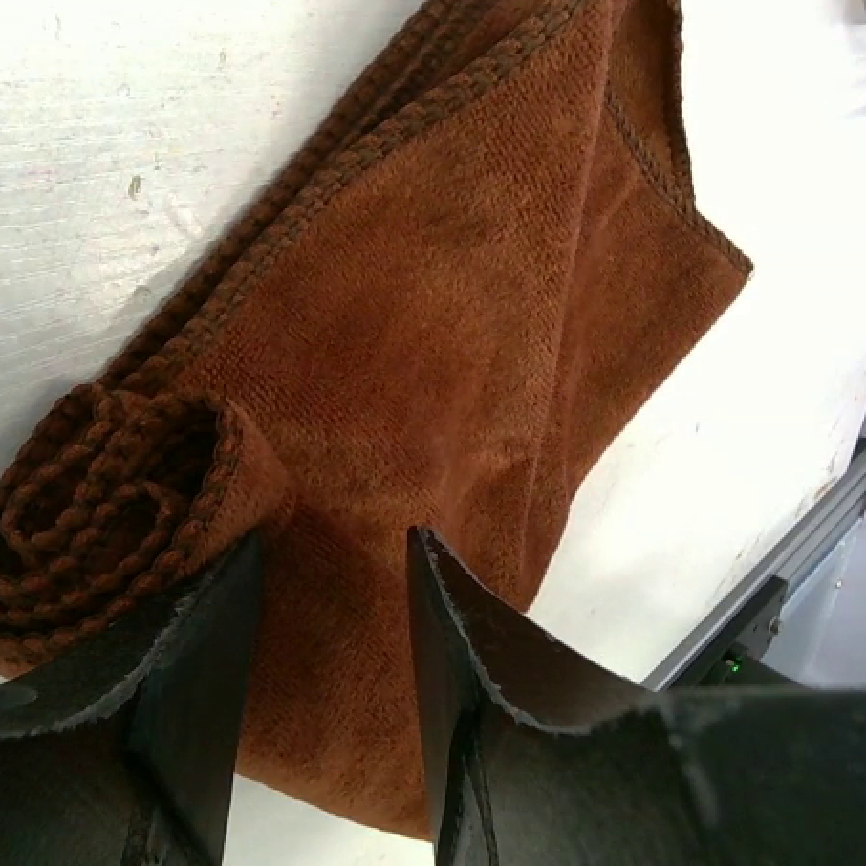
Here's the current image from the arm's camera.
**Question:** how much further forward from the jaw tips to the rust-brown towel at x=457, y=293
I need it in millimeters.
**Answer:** 47 millimetres

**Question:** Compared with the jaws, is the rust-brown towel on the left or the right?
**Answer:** right

